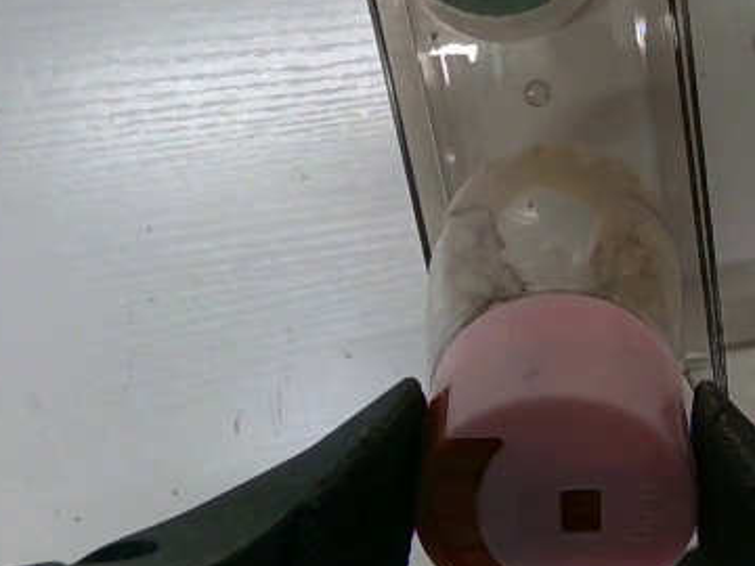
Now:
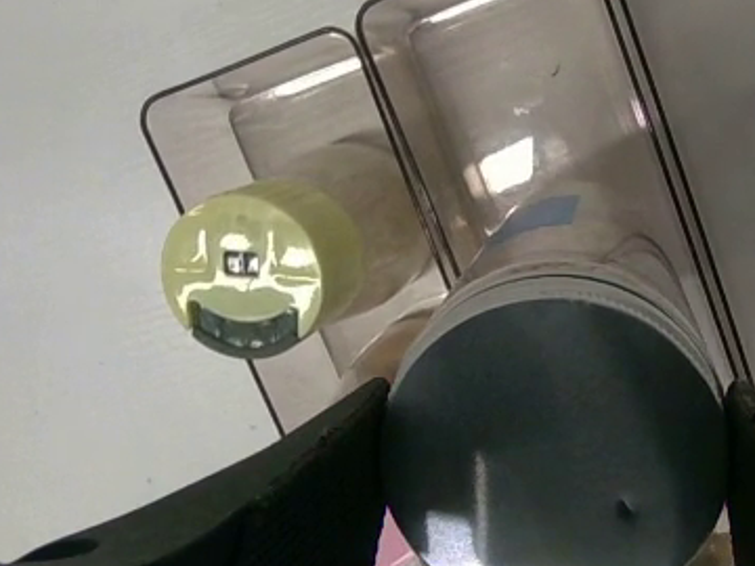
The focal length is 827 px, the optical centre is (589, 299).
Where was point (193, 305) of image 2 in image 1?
out of view
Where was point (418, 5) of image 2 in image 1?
out of view
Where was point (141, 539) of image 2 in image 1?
on the gripper
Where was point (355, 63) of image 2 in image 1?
out of view
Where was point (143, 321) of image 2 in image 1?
[180, 13]
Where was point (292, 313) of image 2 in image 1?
out of view
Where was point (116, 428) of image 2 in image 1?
[116, 154]
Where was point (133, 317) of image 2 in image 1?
[166, 5]
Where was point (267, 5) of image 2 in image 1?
out of view
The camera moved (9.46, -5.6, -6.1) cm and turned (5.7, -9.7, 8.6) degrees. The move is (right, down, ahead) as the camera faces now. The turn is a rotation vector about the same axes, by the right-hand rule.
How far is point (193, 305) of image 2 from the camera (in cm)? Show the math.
Same point in image 1: out of view, so can't triangulate
Depth ≈ 23.0 cm
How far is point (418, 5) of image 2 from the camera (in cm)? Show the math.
Same point in image 1: out of view, so can't triangulate
Depth ≈ 31.0 cm
